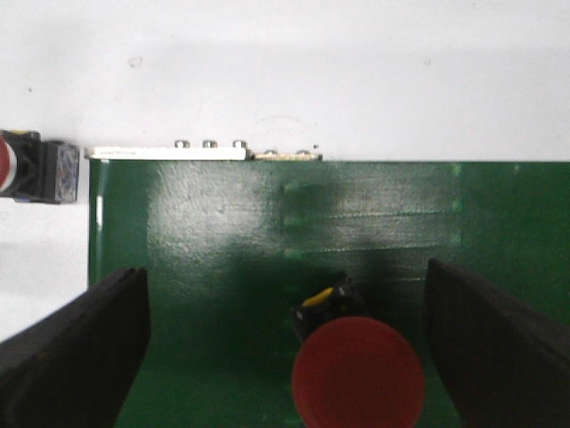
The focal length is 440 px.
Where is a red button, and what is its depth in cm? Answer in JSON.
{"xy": [357, 370], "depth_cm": 11.9}
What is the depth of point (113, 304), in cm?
9.2
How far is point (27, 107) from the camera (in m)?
0.282
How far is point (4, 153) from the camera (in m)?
0.206
